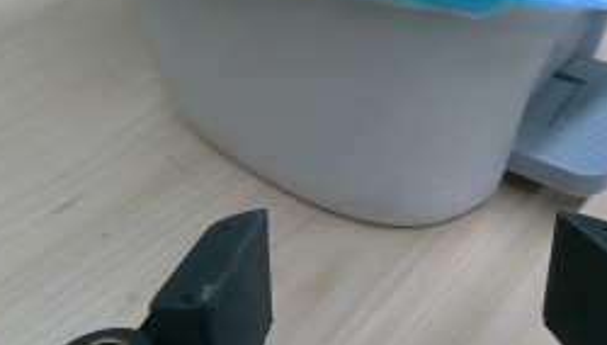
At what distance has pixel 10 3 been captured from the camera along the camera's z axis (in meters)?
0.364

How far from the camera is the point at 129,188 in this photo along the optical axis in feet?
0.765

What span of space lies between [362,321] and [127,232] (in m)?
0.102

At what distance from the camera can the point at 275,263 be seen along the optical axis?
0.196 m

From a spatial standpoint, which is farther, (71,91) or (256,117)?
(71,91)

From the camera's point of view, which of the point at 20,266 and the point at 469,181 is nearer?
the point at 469,181

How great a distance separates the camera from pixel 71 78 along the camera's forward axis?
0.295m

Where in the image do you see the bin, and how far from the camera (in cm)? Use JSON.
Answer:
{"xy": [360, 105], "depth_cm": 16.2}

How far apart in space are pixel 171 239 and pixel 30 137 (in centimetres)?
10.3

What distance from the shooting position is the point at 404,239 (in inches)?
7.73

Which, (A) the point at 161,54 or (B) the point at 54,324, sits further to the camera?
(A) the point at 161,54

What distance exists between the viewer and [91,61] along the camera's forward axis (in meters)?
0.305

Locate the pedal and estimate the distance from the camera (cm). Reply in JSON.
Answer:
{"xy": [583, 125], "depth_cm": 18.5}

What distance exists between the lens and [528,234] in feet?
0.625

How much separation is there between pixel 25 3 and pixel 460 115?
0.314 metres

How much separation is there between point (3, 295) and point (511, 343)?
181 mm

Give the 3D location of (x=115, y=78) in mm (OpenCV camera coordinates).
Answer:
(-96, -48, 291)

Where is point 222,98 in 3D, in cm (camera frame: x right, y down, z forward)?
(-3.0, -2.8, 20.7)

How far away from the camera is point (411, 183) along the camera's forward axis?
178 mm
